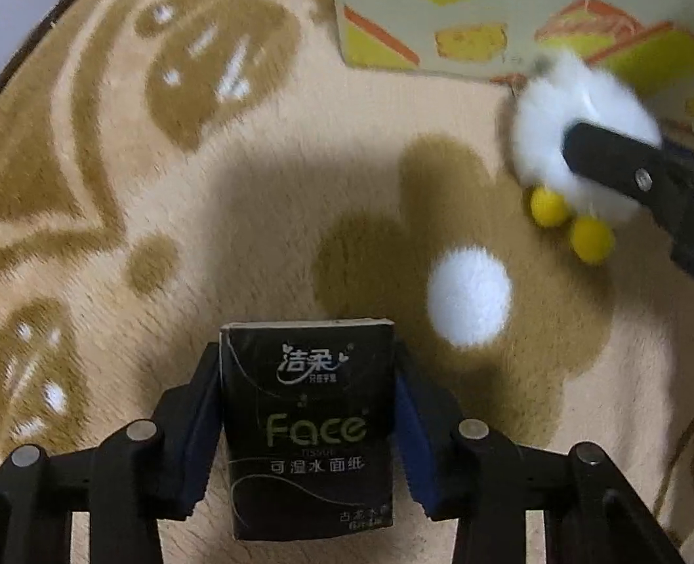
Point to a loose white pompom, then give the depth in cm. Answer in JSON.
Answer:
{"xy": [469, 297], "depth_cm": 14.0}

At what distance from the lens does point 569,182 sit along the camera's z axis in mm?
122

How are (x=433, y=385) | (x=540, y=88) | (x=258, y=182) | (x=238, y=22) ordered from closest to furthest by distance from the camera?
1. (x=433, y=385)
2. (x=540, y=88)
3. (x=258, y=182)
4. (x=238, y=22)

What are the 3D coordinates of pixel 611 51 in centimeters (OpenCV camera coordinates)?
(10.4, -8.3, 11.1)

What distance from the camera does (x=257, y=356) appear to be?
98 millimetres

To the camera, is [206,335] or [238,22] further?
[238,22]

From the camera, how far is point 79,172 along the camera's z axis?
16.0cm

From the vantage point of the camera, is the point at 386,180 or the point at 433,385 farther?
the point at 386,180

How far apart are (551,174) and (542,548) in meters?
0.146

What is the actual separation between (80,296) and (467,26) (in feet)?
0.603

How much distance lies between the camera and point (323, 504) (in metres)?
0.097

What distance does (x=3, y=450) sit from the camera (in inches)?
5.23

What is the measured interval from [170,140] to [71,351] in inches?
4.04

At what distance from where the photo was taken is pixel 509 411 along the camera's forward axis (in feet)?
0.437

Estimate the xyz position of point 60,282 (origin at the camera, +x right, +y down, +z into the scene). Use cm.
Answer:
(-13.1, 0.3, 15.3)

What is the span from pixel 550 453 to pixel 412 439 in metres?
0.032

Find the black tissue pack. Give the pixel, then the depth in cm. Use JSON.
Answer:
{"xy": [308, 427], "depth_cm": 9.8}

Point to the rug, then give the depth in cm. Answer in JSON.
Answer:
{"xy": [49, 188], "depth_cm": 15.9}

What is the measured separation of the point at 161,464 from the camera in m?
0.068

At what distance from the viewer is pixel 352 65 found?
15.3 cm
